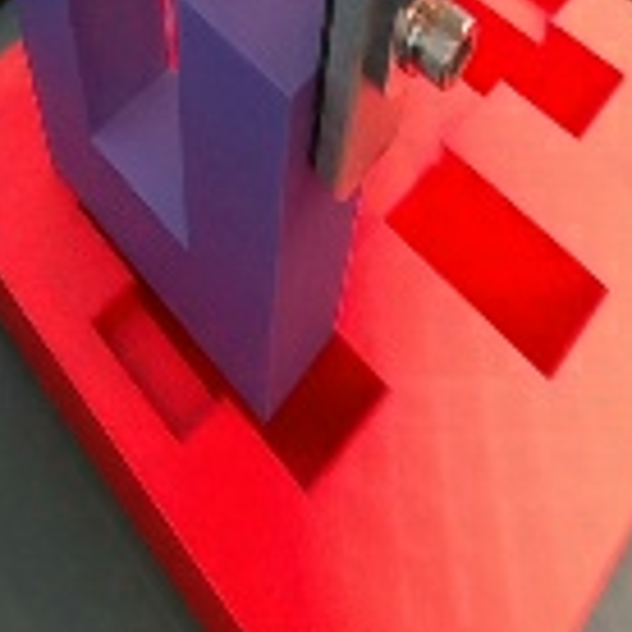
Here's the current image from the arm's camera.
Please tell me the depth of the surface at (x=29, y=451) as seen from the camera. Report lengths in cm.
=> Its depth is about 24.7 cm.
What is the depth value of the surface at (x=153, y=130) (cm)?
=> Its depth is about 20.2 cm.
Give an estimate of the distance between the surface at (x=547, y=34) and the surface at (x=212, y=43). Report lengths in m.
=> Roughly 0.190 m in a straight line.
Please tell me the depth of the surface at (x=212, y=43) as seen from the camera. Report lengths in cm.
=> 13.0 cm from the camera.
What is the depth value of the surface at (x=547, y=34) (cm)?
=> It's about 28.0 cm away.
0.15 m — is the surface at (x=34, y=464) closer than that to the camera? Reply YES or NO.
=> NO.
